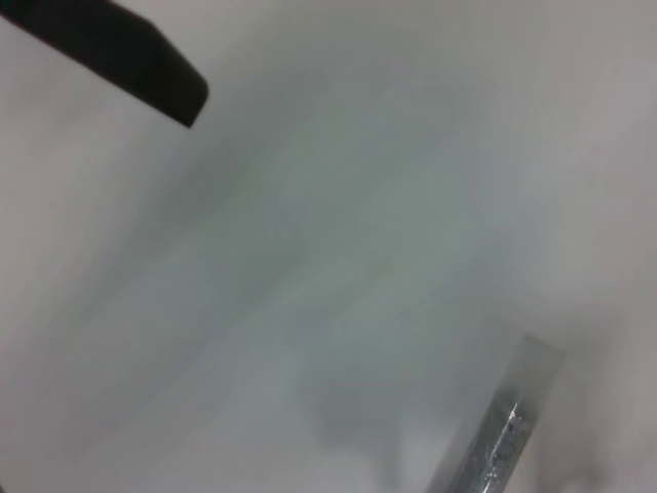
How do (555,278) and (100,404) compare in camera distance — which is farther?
(100,404)

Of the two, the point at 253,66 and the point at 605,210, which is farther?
the point at 253,66

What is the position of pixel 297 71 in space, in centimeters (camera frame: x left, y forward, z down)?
(1.4, 22.9, -6.5)

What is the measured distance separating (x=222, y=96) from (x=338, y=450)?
136mm

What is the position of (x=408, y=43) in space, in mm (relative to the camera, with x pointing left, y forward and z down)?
(-26, 219, -72)

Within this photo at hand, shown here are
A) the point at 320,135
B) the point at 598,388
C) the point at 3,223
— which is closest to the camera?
the point at 598,388

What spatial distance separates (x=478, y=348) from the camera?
0.206m

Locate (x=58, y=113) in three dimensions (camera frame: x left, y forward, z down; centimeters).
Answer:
(11.3, 25.6, -5.5)

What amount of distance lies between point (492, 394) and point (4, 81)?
0.761 ft

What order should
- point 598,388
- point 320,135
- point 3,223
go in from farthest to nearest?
point 3,223
point 320,135
point 598,388

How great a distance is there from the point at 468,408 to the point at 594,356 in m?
0.043

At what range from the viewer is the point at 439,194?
213 mm

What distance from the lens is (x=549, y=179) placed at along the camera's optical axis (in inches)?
8.02

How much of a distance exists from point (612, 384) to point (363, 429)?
0.081m

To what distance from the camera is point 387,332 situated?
0.703 feet

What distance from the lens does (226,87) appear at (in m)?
0.236

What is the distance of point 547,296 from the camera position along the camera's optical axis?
202mm

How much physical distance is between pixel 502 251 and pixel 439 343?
0.037 m

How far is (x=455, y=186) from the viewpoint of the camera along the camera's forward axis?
8.33 inches

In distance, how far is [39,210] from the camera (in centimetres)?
25.4

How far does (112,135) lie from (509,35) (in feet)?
0.504

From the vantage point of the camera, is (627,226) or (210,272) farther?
(210,272)

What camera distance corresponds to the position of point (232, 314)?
9.04 inches
